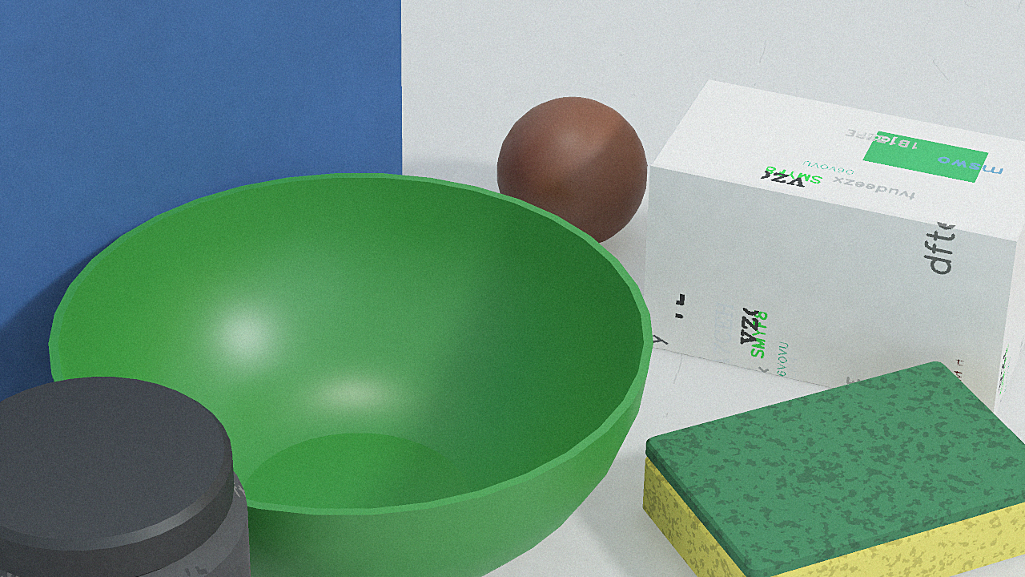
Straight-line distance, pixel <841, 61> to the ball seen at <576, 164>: 20.6 cm.
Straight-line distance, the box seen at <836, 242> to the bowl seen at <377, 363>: 16.3 cm.
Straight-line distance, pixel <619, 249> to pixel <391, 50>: 13.0 cm.
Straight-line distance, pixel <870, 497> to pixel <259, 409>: 21.2 cm.
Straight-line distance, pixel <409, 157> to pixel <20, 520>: 41.8 cm.
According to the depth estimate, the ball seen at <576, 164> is 101.7 cm from the camera.
